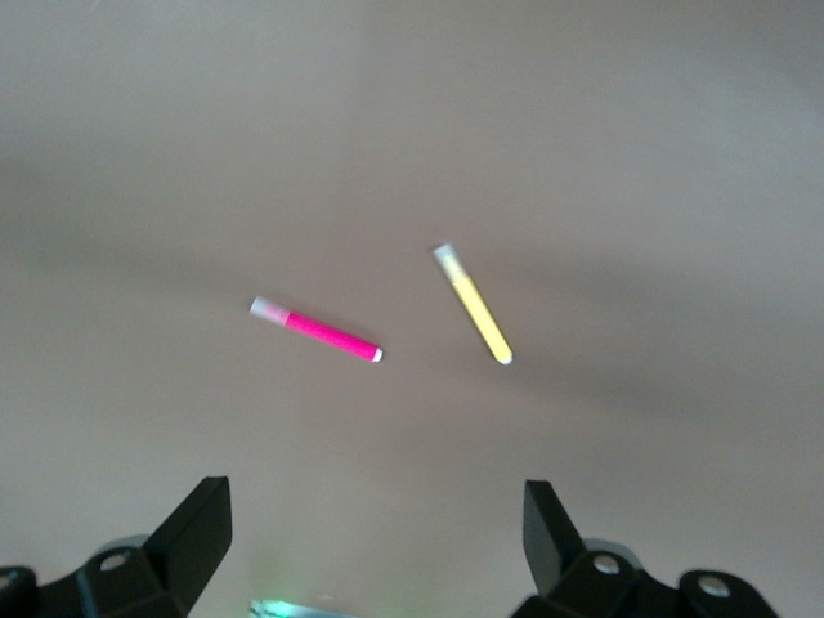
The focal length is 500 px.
tool-frame planar TCP move to the yellow pen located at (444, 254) - Right by 41 mm, then up by 77 mm.
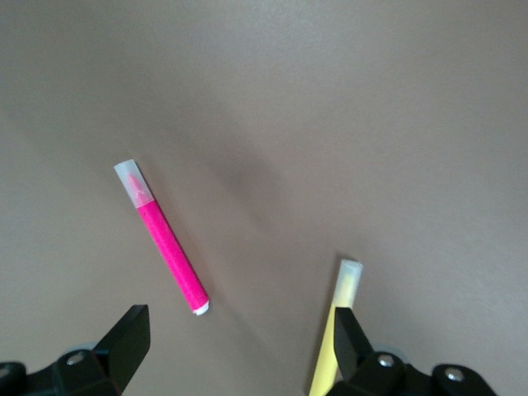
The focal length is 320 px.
tool-frame planar TCP move to the magenta pen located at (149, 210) - Left by 76 mm, then up by 42 mm.
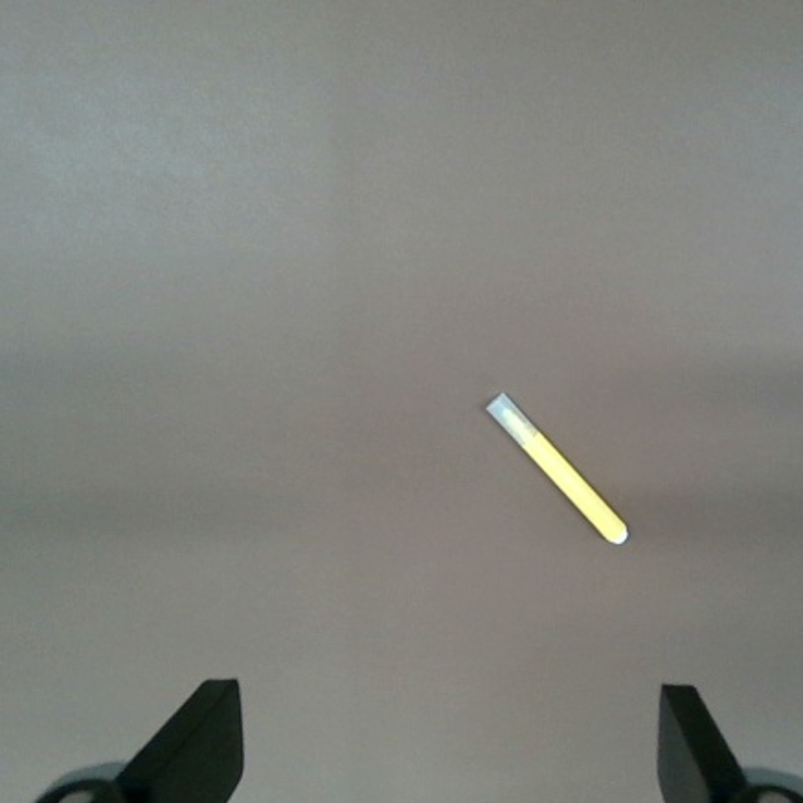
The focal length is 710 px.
tool-frame planar TCP move to the yellow pen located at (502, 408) - Right by 13 mm, then up by 47 mm.
